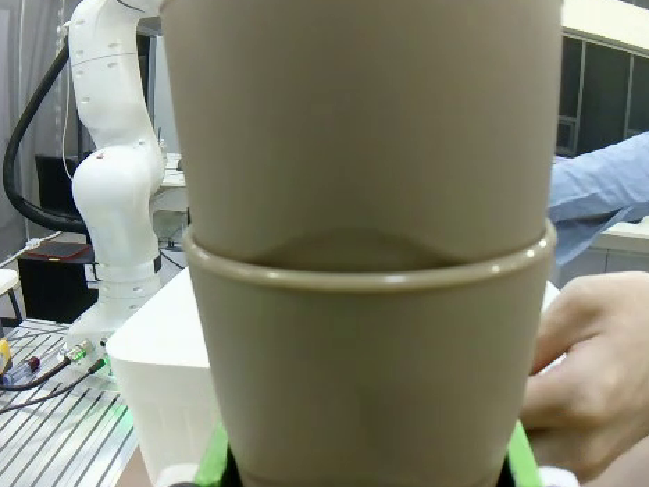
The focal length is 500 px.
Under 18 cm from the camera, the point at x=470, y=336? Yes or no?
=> Yes
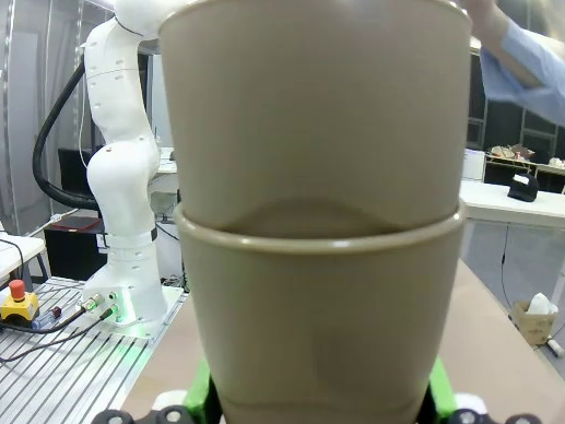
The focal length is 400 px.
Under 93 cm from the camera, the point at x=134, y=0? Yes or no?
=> Yes
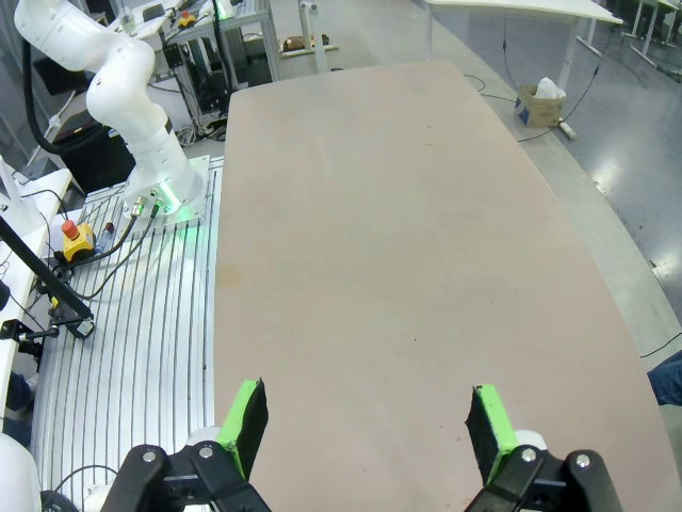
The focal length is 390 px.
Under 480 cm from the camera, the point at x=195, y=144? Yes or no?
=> Yes
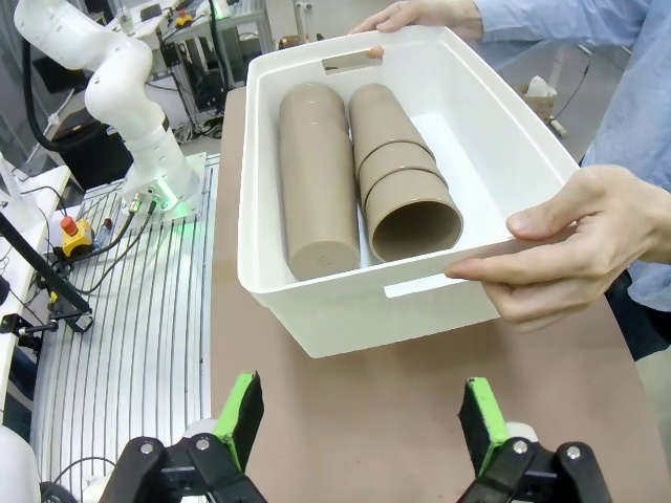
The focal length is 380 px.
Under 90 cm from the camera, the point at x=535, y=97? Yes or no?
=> No
